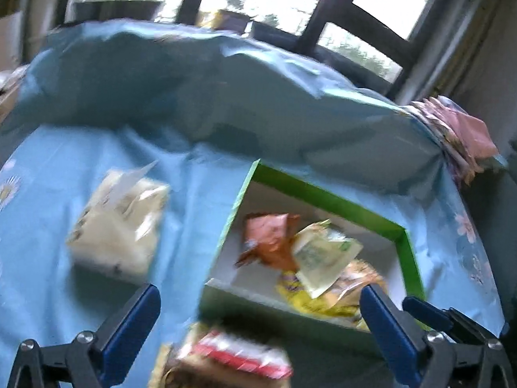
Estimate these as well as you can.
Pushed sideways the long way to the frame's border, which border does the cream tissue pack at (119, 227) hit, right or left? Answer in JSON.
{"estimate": "right"}

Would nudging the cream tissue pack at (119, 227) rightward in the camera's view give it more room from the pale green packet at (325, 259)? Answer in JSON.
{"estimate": "no"}

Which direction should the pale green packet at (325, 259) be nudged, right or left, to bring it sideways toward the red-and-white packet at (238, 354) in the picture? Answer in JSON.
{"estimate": "left"}

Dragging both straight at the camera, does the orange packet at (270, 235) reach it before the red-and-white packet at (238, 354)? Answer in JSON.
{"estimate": "no"}

